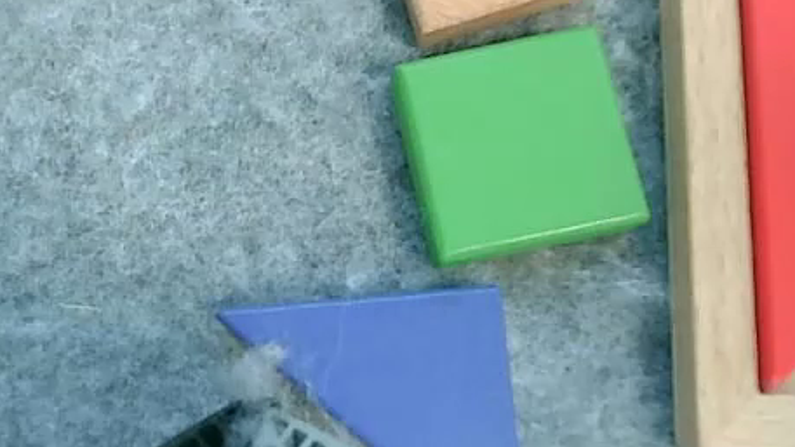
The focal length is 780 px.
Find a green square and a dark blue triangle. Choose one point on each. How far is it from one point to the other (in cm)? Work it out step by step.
Green square: at (521, 157), depth ≈ 12.9 cm
Dark blue triangle: at (413, 369), depth ≈ 12.7 cm
Gap across the image ≈ 3.9 cm
Depth gap = 12.9 − 12.7 = 0.2 cm
Total distance = √(gap across the image² + depth gap²) = √(3.9² + 0.2²) = 3.9 cm
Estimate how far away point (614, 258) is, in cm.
13.5
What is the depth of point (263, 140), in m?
0.143
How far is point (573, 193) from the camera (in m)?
0.128
